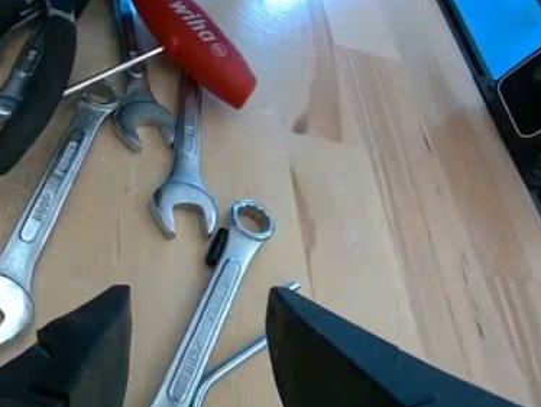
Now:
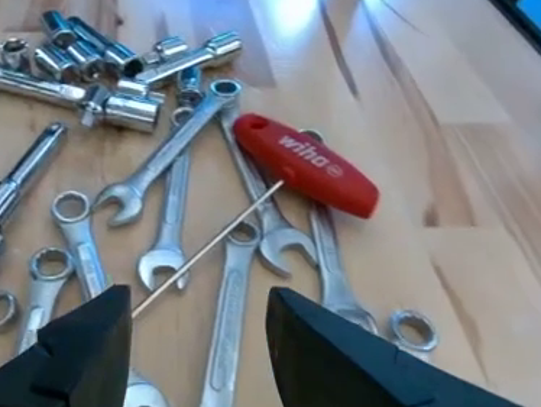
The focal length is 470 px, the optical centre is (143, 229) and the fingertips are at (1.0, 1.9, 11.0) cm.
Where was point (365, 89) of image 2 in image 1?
out of view
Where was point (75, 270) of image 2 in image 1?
out of view
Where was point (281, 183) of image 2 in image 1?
[159, 50]
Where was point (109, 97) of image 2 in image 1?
out of view
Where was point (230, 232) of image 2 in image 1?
[87, 88]
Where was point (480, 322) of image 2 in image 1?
[319, 226]
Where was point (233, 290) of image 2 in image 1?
[72, 148]
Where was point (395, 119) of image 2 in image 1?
[294, 29]
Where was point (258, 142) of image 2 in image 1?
[146, 1]
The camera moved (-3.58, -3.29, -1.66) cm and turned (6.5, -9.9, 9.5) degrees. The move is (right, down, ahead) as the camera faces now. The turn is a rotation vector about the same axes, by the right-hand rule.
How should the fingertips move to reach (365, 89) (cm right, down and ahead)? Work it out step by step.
Same point in image 1: out of view, so can't triangulate
Depth by eye ≈ 28.1 cm
Right of the camera ≈ 13.4 cm
Down from the camera ≈ -8.5 cm
From the fingertips = (right, down, depth) − fingertips = (13.4, -8.5, 28.1) − (1.0, 1.9, 11.0) = (12.4, -10.4, 17.1) cm
Is that point where the fingertips would close? no
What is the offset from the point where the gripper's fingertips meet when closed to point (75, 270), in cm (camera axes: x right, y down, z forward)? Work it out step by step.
Same point in image 1: out of view, so can't triangulate
Depth by eye ≈ 19.7 cm
Right of the camera = (x − centre x) × depth ÷ focal length = (75 − 143) × 19.7 ÷ 470 = -2.9 cm
Down from the camera = (y − centre y) × depth ÷ focal length = (270 − 229) × 19.7 ÷ 470 = 1.7 cm
From the fingertips = (right, down, depth) − fingertips = (-2.9, 1.7, 19.7) − (1.0, 1.9, 11.0) = (-3.9, -0.2, 8.7) cm
Is that point where the fingertips would close? no
